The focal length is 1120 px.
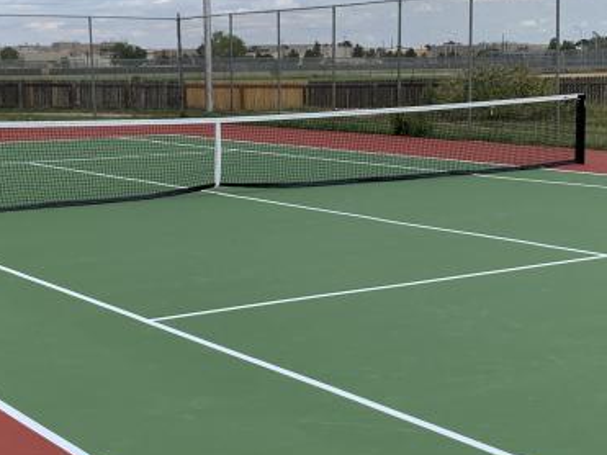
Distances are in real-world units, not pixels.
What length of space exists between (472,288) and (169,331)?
2.36 meters

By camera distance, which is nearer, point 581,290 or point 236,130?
point 581,290

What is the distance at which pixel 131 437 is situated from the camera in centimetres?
506

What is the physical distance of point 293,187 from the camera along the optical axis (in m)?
14.4

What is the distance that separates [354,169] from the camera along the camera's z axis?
17.3m

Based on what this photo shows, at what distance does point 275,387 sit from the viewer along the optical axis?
579 cm

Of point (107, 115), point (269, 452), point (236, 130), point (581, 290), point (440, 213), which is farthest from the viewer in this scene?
point (107, 115)

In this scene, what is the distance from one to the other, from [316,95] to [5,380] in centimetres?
2239

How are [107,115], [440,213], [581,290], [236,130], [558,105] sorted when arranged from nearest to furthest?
[581,290], [440,213], [558,105], [236,130], [107,115]

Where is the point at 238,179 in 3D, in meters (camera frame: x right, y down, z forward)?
(-0.91, -0.68, 15.64)

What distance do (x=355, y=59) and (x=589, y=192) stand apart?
499 inches

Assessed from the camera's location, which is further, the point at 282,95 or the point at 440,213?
the point at 282,95

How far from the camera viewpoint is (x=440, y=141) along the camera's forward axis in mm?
22212

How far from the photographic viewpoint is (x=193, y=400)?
5.58 meters

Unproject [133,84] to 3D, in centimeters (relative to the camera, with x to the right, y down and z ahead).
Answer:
(-490, -413, 3211)

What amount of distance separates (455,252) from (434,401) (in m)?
4.14

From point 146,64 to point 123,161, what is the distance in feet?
45.8

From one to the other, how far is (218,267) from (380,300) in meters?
1.72

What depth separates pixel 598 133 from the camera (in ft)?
68.6

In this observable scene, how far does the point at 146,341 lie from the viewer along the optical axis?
6.71m

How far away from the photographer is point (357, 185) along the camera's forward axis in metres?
14.8

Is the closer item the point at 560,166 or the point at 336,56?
the point at 560,166

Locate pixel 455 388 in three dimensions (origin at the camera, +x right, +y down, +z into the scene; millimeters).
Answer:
(773, 814, 5724)
